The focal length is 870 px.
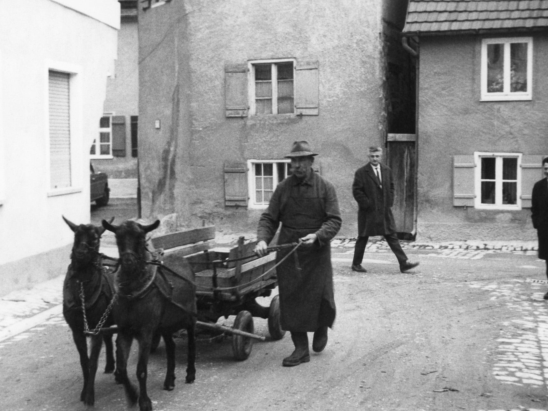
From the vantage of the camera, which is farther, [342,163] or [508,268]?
[342,163]

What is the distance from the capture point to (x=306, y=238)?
836cm

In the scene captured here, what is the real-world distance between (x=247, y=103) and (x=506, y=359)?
12709 millimetres

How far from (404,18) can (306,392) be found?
1561 cm

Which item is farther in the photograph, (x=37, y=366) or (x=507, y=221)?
(x=507, y=221)

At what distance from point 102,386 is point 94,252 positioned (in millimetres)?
1364

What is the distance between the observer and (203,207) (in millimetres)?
20898

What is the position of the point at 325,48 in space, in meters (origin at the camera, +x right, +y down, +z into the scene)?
(1.16, -3.56, 19.77)

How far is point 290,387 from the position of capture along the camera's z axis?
7.57 metres

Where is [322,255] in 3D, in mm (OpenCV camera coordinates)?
(485, 498, 8691)

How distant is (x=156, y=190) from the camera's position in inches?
856

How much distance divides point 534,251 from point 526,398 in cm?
1043

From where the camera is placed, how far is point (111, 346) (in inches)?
319

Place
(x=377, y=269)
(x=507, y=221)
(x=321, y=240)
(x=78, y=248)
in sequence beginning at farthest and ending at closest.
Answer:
(x=507, y=221)
(x=377, y=269)
(x=321, y=240)
(x=78, y=248)

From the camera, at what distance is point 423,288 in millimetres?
12820

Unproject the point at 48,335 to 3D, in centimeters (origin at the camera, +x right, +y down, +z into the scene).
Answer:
(-260, 150, 1005)

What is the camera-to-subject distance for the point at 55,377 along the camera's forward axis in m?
8.08

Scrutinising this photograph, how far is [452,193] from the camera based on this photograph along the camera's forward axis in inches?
751

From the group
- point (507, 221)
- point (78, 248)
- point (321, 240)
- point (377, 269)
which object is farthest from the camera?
point (507, 221)

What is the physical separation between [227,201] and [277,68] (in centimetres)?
333

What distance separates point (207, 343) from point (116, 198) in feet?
79.3

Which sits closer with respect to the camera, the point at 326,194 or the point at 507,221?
the point at 326,194

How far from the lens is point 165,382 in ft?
24.6
